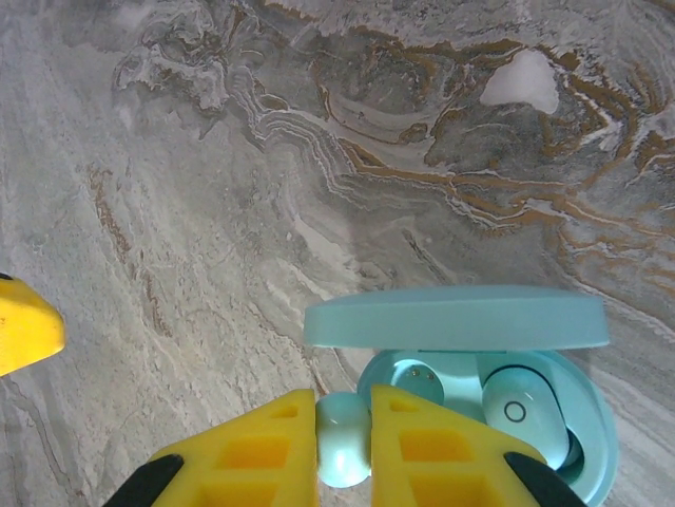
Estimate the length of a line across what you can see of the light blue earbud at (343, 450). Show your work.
Physical span ≈ 1.9 cm
Edge pixels: (343, 392), (343, 487)
Span in the image = 487 - 392 = 95 px
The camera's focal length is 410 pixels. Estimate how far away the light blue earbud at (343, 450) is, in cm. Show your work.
Distance from the camera = focal length × physical span / span in the image = 410 × 1.9 / 95 = 8.2 cm
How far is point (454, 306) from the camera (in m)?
0.066
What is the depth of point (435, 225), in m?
0.124
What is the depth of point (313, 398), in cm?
8.6
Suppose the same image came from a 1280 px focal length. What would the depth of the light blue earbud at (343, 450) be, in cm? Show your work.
Distance from the camera = focal length × physical span / span in the image = 1280 × 1.9 / 95 = 25.6 cm
